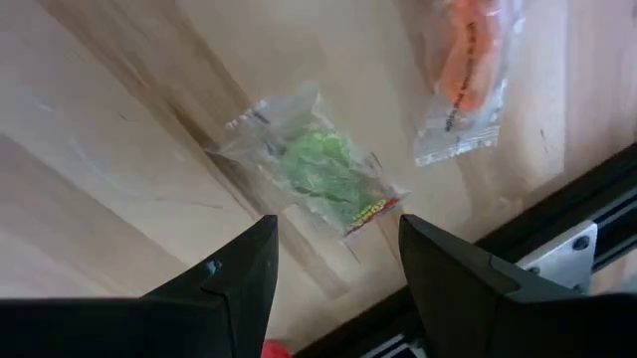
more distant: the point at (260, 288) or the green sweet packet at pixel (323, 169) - the green sweet packet at pixel (323, 169)
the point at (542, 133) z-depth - 0.151 m
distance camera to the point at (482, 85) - 0.126 m
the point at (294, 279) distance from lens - 0.155 m
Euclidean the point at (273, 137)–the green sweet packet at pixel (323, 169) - 0.025 m
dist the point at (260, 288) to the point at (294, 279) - 0.079 m
